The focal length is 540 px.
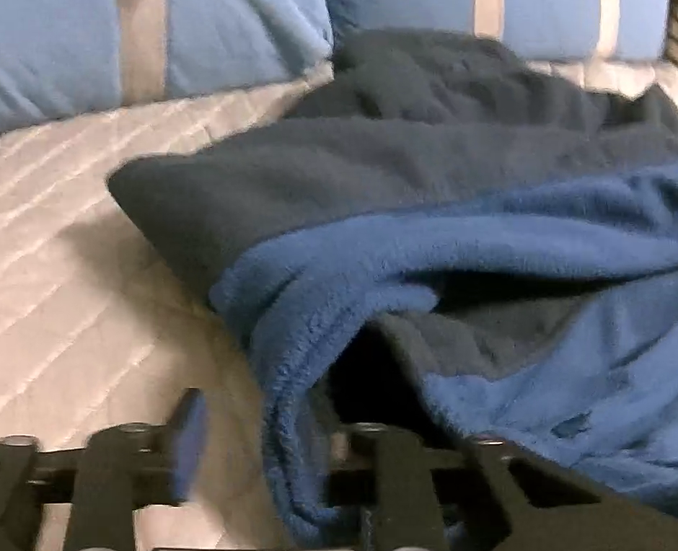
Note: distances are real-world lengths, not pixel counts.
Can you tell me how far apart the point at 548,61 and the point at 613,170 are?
1.145 feet

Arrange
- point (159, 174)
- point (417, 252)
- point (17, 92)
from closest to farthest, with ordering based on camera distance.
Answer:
point (417, 252), point (159, 174), point (17, 92)

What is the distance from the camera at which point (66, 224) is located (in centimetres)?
32.1

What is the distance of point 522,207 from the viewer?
0.264 meters

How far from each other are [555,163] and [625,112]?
0.209 meters

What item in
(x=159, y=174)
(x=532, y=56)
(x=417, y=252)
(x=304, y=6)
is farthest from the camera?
(x=532, y=56)

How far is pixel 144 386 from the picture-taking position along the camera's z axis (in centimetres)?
23.2

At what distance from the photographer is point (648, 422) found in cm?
17.8

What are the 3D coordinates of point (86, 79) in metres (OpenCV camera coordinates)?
(-0.210, -0.170, 0.397)

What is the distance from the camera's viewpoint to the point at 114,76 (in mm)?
409

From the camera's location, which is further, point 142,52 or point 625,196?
point 142,52

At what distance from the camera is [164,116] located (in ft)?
1.437

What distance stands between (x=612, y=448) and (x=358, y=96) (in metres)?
0.266

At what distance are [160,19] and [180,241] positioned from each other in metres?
0.264

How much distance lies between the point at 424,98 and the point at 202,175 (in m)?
0.186

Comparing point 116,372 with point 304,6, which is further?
point 304,6

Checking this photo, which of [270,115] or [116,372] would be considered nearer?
[116,372]

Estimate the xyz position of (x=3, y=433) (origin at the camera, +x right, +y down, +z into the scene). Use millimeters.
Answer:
(-151, 74, 201)

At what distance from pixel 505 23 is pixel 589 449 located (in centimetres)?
50.8

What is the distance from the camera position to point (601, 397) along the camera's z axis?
182 mm

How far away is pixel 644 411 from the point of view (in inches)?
7.02

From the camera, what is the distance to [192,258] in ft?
0.782

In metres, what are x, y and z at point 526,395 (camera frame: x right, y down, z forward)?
(0.079, 0.049, 0.208)
